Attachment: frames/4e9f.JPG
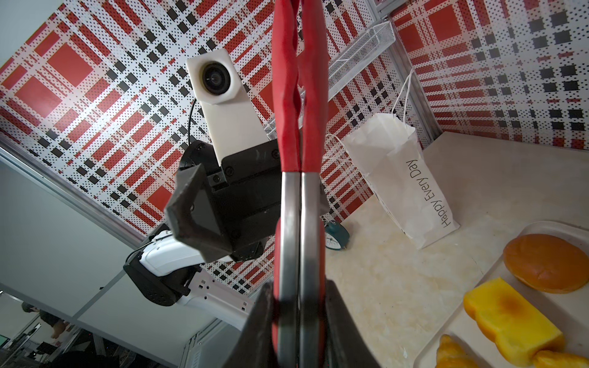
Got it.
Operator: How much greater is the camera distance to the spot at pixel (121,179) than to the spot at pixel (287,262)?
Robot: 21.1 inches
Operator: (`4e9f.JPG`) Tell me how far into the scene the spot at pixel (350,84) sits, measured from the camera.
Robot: 27.4 inches
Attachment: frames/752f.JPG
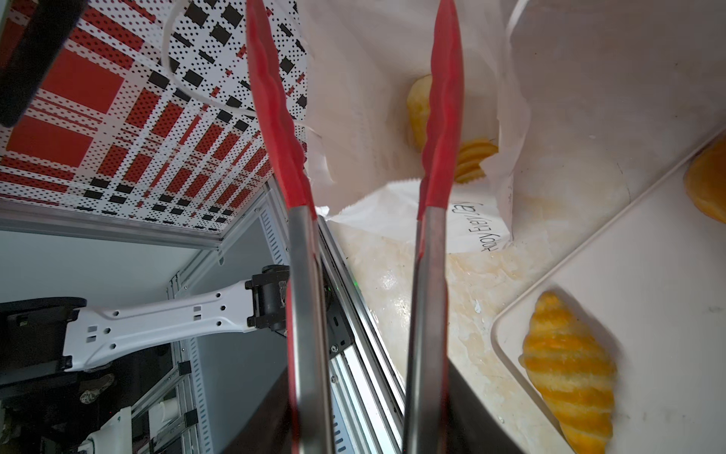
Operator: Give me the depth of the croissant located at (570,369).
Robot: 9.9 inches
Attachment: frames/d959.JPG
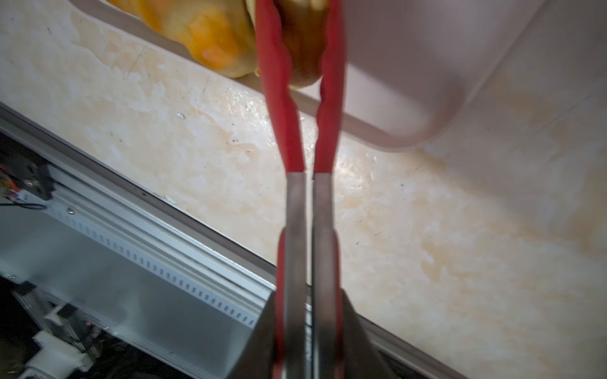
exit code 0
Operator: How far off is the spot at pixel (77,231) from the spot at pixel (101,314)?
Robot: 12.7 inches
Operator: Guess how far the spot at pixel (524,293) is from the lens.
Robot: 7.1 inches
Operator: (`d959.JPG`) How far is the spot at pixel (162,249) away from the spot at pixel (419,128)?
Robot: 13.1 inches
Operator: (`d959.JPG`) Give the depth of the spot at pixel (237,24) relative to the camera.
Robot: 4.4 inches
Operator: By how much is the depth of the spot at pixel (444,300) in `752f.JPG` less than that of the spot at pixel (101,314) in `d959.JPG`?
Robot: 17.2 inches
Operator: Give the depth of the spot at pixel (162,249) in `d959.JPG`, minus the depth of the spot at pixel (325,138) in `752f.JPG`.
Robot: 3.5 inches
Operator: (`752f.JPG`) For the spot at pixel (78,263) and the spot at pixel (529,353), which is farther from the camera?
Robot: The spot at pixel (78,263)
